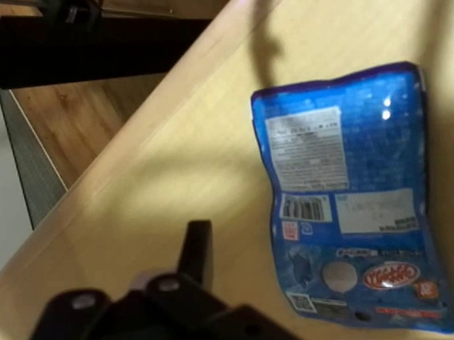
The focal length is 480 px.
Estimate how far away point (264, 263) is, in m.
0.270
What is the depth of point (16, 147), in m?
1.598
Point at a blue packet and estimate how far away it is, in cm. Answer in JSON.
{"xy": [371, 166], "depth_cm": 20.1}
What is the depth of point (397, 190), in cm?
19.9
